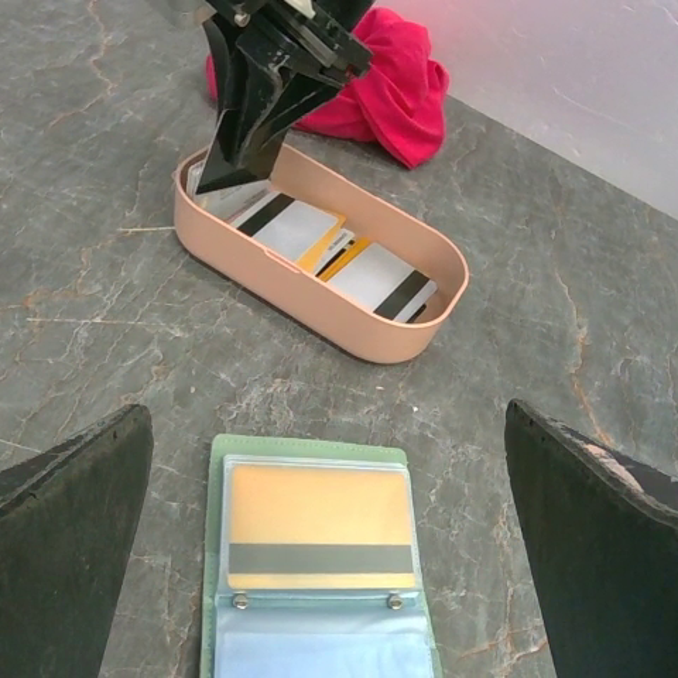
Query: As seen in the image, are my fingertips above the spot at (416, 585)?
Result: Yes.
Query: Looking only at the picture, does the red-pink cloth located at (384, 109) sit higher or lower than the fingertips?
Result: Higher.
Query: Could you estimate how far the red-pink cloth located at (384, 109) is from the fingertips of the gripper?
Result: 40 centimetres.
